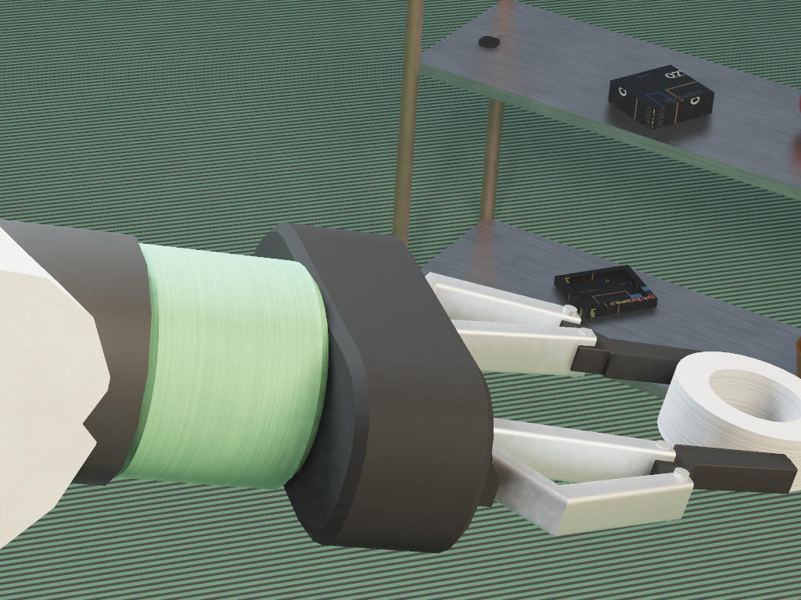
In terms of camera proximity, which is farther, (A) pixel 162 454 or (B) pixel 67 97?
(B) pixel 67 97

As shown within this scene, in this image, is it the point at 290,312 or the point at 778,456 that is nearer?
the point at 290,312

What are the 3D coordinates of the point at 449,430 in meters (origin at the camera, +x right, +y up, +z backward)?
(0.014, -0.036, -0.684)

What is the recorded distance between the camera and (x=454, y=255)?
2944mm

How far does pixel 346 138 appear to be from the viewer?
10.528ft

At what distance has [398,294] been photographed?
0.728 meters

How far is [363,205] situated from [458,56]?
14.94 inches

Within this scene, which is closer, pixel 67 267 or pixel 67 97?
pixel 67 267

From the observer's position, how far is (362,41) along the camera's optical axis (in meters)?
3.456

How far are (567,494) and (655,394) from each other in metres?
2.051

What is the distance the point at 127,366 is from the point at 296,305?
0.055 metres

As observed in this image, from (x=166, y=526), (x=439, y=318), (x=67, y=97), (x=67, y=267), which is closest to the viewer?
(x=67, y=267)

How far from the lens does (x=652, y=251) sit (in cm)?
300.7

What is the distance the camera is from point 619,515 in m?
0.711

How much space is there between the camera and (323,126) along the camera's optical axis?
3.235m

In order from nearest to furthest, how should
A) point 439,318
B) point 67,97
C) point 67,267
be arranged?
point 67,267, point 439,318, point 67,97

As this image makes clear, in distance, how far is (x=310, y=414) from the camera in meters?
0.697

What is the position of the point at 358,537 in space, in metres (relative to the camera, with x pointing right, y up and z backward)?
(-0.012, -0.067, -0.692)

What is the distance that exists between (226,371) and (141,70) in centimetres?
269.2

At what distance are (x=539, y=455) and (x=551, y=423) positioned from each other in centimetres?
195.9

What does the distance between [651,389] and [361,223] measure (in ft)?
1.558

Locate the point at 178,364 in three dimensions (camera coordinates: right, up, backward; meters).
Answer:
(-0.061, -0.018, -0.681)

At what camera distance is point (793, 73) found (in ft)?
11.315
